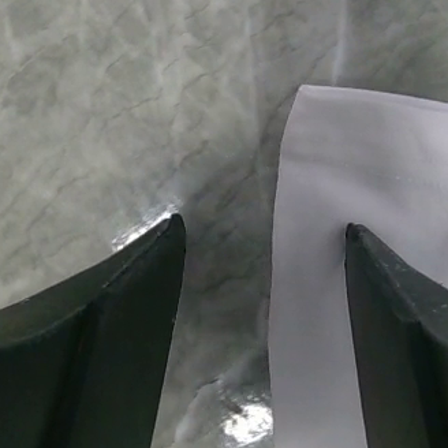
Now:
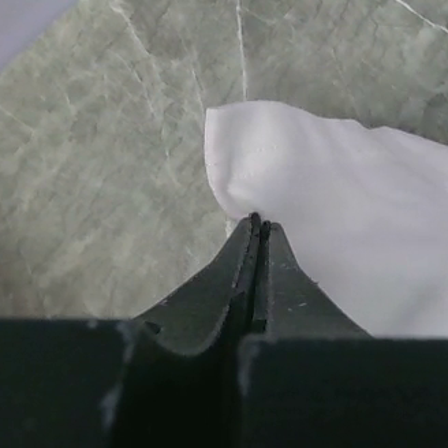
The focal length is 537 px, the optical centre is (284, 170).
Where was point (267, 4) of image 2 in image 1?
out of view
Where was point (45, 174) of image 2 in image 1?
out of view
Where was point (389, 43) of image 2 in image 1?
out of view
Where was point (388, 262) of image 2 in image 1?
out of view
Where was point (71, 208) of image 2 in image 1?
out of view
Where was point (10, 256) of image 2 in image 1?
out of view
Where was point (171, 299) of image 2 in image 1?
on the gripper
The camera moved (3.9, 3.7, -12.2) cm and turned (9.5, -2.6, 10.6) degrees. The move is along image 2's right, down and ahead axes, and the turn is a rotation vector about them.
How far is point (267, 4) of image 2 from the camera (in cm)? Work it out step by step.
In image 1: out of view, so can't triangulate
Estimated depth ≈ 27.7 cm
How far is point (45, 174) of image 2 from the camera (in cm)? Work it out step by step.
In image 1: out of view, so can't triangulate
Estimated depth ≈ 27.8 cm
